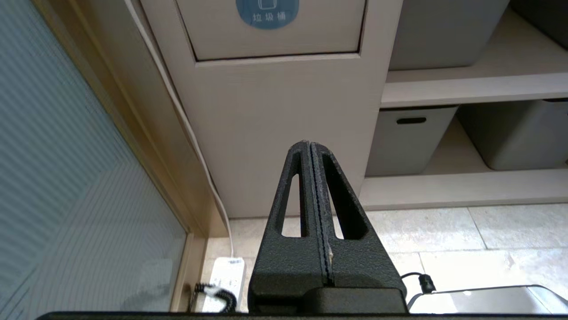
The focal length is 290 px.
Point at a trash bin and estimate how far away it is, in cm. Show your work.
Location: (270, 26)
Endpoints: (185, 30), (360, 30)
Span in pixels = 360 - 185 = 175 px
Actual span ≈ 29.2 cm
Distance from the camera = focal length * actual span / span in pixels = 290 * 29.2 / 175 = 48.4 cm
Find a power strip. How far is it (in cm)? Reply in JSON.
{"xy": [226, 282], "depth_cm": 78.4}
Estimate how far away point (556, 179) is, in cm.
90.3
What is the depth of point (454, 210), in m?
0.899
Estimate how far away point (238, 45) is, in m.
0.500
